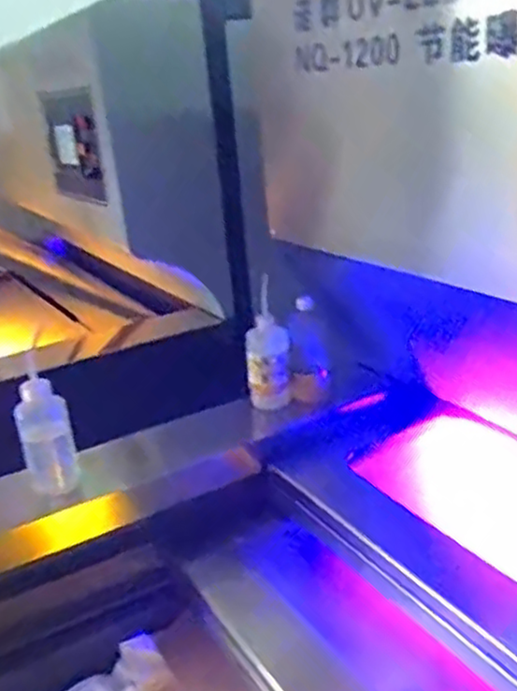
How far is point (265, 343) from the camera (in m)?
1.240
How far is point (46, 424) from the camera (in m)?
1.006
